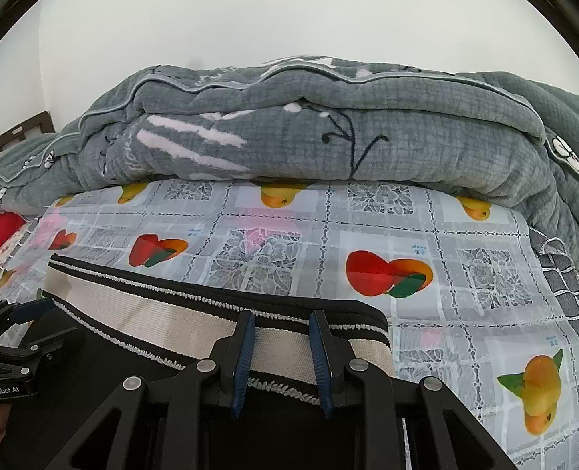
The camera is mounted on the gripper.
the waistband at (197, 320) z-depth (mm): 123
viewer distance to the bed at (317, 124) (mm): 243
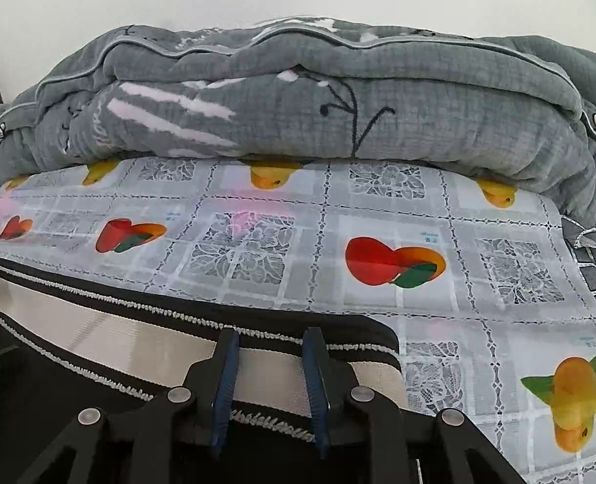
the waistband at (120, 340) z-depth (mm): 120
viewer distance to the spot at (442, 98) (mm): 235
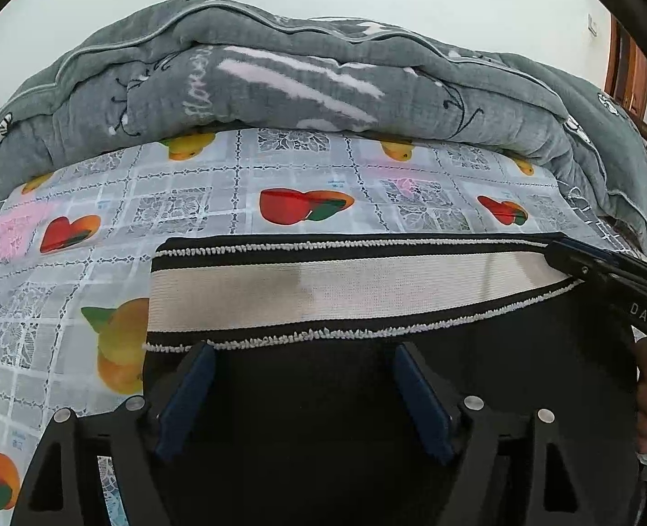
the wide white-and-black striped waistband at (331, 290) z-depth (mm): 120
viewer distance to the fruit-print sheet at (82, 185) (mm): 225
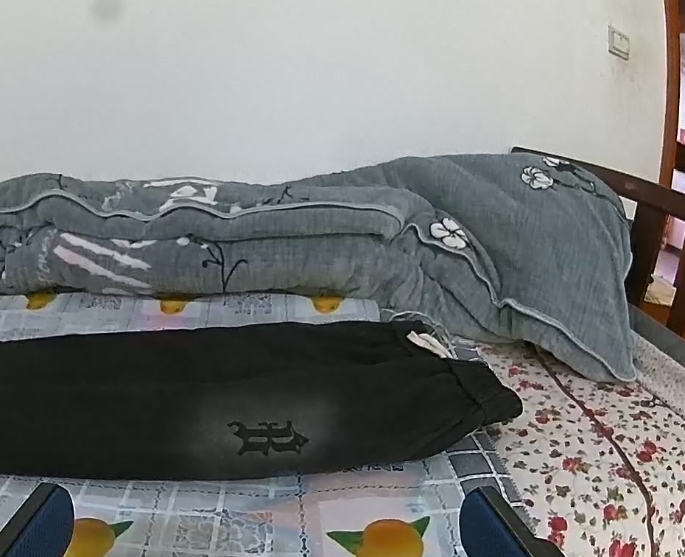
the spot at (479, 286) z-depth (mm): 703
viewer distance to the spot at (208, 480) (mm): 349
